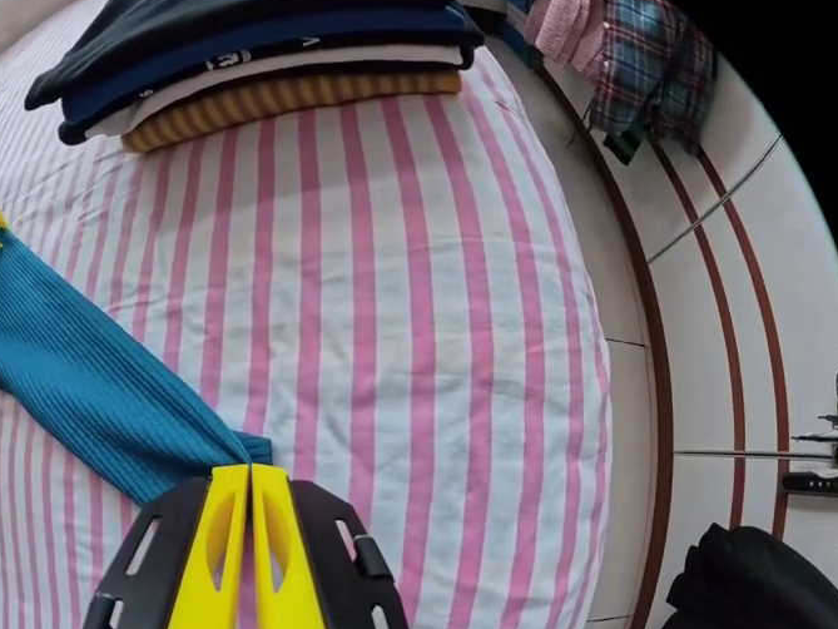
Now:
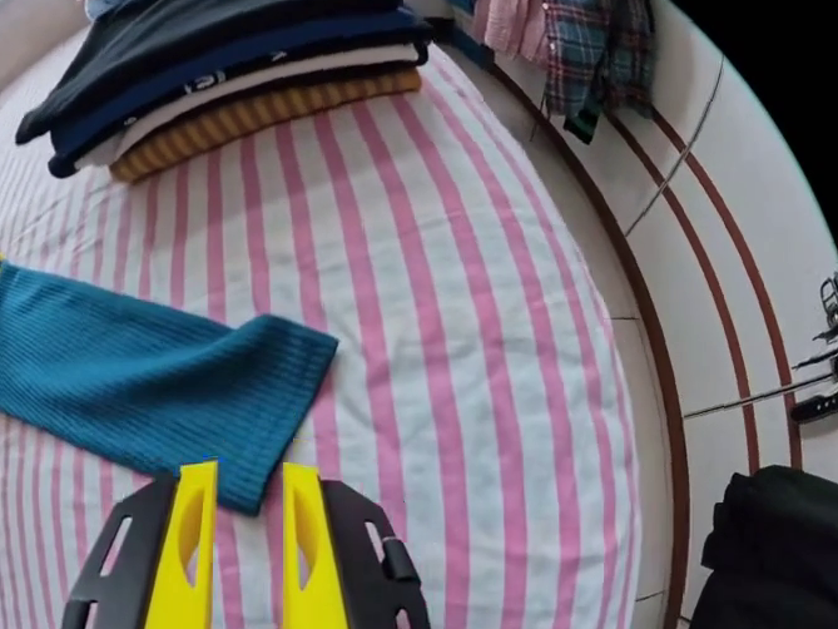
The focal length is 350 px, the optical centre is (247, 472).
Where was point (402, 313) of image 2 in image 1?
[398, 339]
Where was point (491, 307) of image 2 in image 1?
[488, 345]
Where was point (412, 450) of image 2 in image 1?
[385, 476]
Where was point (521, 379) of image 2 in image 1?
[503, 422]
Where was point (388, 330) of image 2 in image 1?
[381, 353]
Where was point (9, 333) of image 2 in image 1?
[5, 305]
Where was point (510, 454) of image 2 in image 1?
[477, 493]
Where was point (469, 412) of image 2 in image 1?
[445, 448]
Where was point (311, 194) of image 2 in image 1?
[325, 194]
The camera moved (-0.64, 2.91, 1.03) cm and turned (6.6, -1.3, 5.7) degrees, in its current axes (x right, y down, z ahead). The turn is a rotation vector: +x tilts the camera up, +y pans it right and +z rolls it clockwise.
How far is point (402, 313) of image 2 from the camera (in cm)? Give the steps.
In image 1: (398, 339)
Lens distortion: too large to triangulate
Depth by eye ≈ 18.6 cm
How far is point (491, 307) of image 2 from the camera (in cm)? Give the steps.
In image 1: (488, 345)
Lens distortion: too large to triangulate
Depth by eye ≈ 16.5 cm
